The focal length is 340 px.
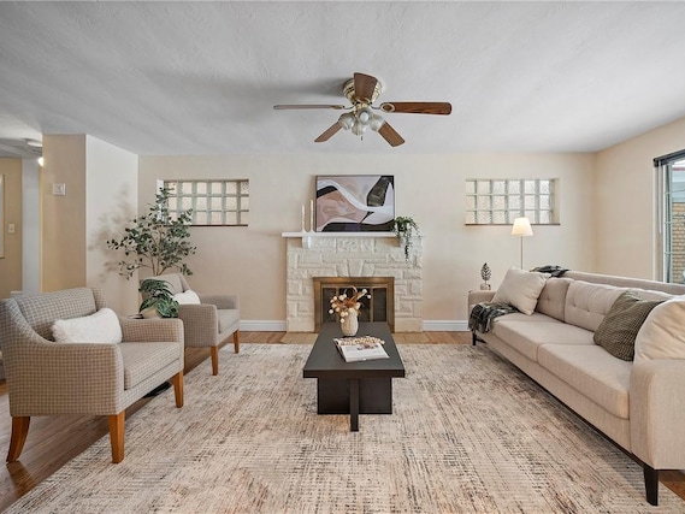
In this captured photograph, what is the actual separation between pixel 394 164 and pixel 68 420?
4.09 m

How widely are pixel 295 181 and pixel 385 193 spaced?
4.04 feet

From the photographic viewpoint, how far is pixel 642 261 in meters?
3.79

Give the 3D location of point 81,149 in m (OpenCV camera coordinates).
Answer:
(-2.90, -1.20, 3.94)

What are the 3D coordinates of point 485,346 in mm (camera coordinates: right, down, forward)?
(1622, 1003, 3788)

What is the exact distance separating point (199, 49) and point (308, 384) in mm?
2470

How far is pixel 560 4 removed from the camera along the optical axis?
5.66 ft

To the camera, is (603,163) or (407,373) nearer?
(407,373)

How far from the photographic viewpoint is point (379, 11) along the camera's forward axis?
1.82 m

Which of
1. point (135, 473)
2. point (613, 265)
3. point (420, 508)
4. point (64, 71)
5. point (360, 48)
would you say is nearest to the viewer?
point (420, 508)

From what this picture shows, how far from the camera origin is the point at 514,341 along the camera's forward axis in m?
2.69

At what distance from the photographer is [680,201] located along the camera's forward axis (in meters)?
3.42

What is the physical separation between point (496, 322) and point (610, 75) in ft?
6.94

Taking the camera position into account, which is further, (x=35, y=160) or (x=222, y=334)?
(x=35, y=160)

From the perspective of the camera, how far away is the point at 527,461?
1711mm

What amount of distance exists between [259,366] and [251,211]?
7.47 ft

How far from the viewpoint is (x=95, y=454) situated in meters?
1.89

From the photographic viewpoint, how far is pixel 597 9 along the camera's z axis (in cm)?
175

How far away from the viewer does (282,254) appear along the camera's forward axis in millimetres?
4723

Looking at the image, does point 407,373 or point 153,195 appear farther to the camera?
point 153,195

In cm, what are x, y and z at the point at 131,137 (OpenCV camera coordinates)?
(-240, -136, 401)

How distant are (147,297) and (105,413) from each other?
1.34 metres

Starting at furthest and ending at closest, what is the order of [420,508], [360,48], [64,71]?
[64,71], [360,48], [420,508]
